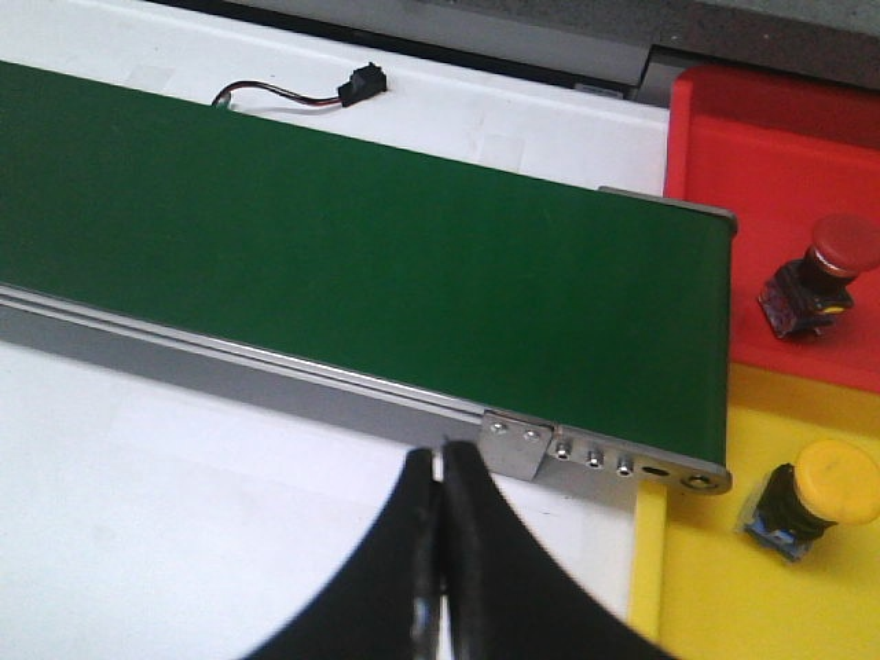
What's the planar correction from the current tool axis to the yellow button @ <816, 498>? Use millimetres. Right by 158 mm; down by 105 mm
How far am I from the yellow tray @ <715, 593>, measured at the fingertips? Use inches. Roughly 11.0 in
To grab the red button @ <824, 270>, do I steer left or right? Right
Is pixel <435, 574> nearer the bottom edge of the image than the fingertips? Yes
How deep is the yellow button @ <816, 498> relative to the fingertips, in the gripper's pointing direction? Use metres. Roughly 0.149 m
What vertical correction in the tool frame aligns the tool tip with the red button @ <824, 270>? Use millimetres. Down by 37 mm
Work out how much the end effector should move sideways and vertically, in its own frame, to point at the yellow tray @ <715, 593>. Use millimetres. Right by 134 mm; down by 177 mm
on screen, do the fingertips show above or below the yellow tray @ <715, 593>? Above
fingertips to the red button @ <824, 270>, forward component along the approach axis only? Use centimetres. Roughly 25.8 cm
